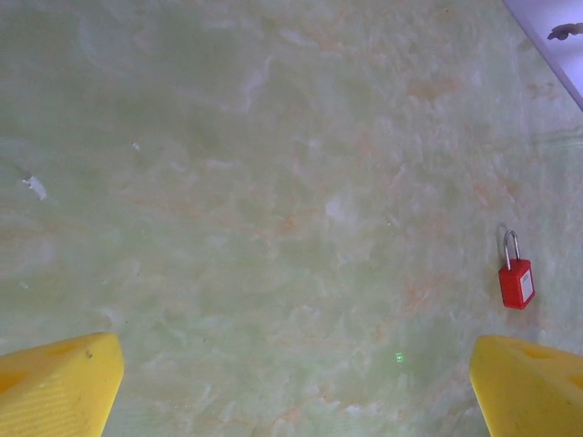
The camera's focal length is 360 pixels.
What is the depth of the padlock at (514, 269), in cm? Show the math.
True size ≈ 3.6 cm
Edges: (499, 272), (530, 267)
Size in the image = √((530 − 499)² + (272 − 267)²) = 31 px
Distance = focal length × true size ÷ size in the image = 360 × 3.6 ÷ 31 = 41.8 cm
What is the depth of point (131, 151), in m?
0.174
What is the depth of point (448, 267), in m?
0.342
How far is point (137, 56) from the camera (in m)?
0.175
